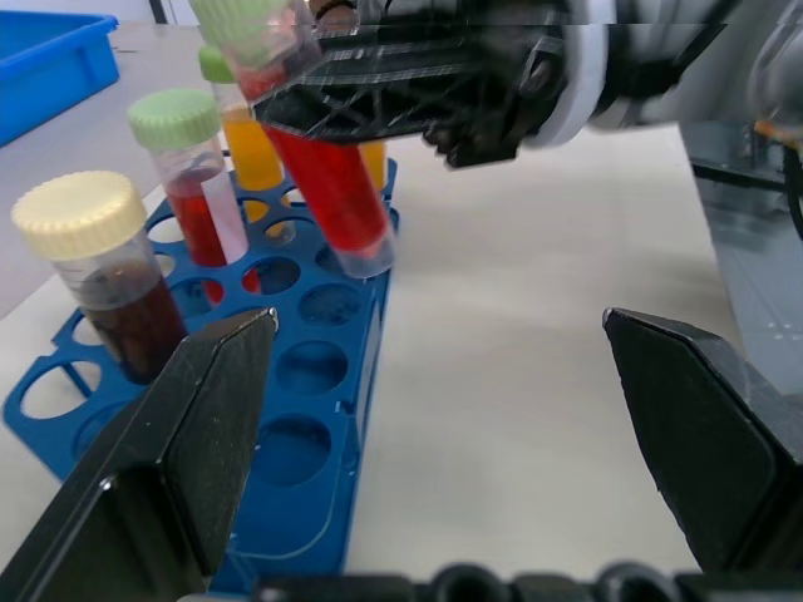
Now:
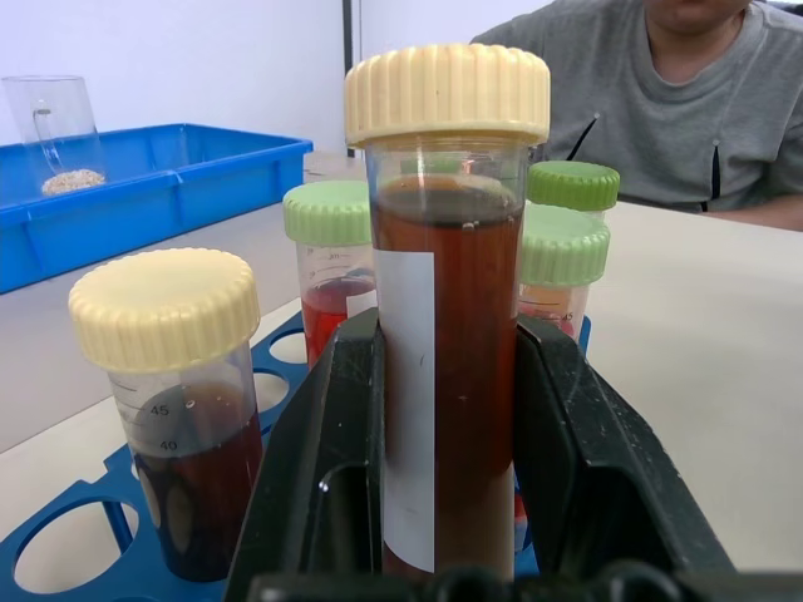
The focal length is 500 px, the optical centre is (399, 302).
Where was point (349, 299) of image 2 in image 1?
[203, 184]
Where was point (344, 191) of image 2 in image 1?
[175, 99]
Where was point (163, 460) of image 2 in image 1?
[111, 311]
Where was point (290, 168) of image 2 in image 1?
[98, 52]
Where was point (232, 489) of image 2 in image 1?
[161, 323]
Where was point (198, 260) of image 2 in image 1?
[90, 180]
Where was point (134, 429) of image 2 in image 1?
[83, 296]
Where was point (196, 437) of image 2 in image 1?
[129, 292]
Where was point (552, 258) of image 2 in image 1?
hidden
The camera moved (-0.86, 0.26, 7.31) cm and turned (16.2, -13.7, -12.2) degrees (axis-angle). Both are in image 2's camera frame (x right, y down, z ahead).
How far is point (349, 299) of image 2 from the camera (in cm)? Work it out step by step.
In image 1: (203, 184)
Lens distortion: small
Corrected for the turn = (203, 184) rotated by (-16.2, 13.7, 12.2) degrees = (347, 307)
Shift in y = 307 - 299 = 8 px, too small to triangulate
Estimated depth: about 15.6 cm
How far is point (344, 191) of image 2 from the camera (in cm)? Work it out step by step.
In image 1: (175, 99)
Lens distortion: small
Corrected for the turn = (175, 99) rotated by (-16.2, 13.7, 12.2) degrees = (344, 233)
Shift in y = 233 - 191 = 42 px
Pixels from centre = 233 - 302 = -69 px
Depth = (focal length * move down - pixels from centre * move ahead) / shift = (500 * 0.26 - (-69) * 7.31) / 42 = (130 - (-504.39)) / 42 = 634.39 / 42 = 15.1 cm
